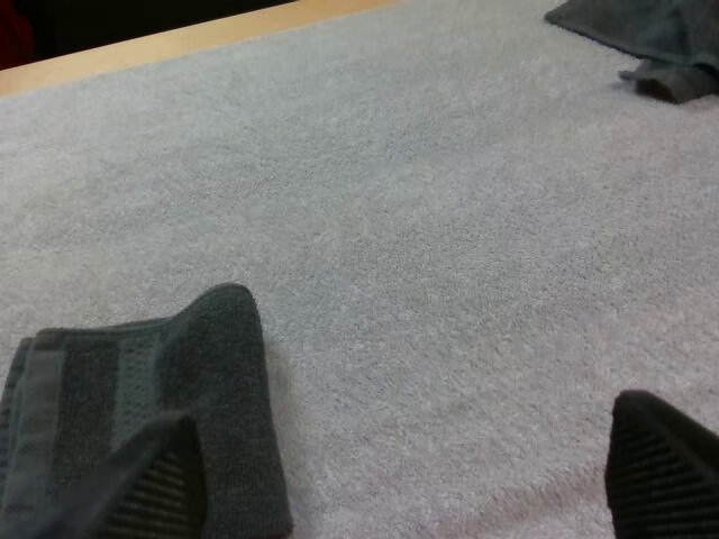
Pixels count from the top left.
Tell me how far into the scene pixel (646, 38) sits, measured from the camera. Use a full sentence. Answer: Pixel (646, 38) is at a depth of 57.5 centimetres.
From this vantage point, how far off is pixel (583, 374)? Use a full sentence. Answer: The distance from the camera to pixel (583, 374) is 36.8 centimetres.
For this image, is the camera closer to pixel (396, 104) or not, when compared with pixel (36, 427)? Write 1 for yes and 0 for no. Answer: 0
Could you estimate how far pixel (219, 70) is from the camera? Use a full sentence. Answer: In camera coordinates, pixel (219, 70) has a depth of 61.4 centimetres.
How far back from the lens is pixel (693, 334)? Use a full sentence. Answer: From where the picture was taken, pixel (693, 334) is about 38.0 centimetres away.
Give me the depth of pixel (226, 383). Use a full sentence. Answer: The camera is separated from pixel (226, 383) by 35.2 centimetres.
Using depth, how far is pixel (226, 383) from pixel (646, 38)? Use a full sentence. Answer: The real-world distance between pixel (226, 383) and pixel (646, 38) is approximately 45.5 centimetres.
